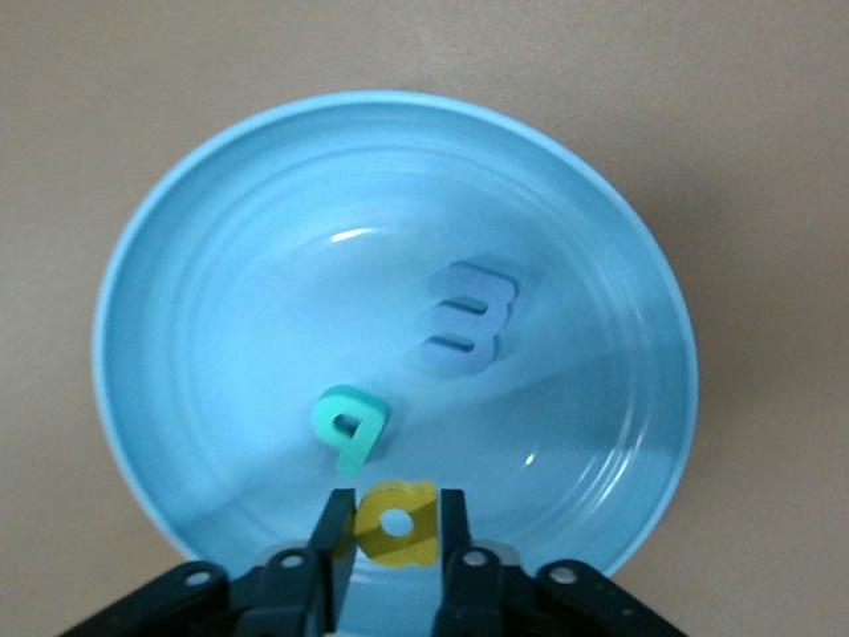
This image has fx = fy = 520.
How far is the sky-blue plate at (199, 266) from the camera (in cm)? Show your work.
True span ~ 18.8 cm
Edges: (94, 335), (691, 331)
Span in the image = sqrt((691 - 94)**2 + (335 - 331)**2) = 597 px
Distance = focal length * true span / span in the image = 520 * 18.8 / 597 = 16.4 cm
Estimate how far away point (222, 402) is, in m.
0.189
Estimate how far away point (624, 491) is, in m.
0.178
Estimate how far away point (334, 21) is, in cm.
15.9
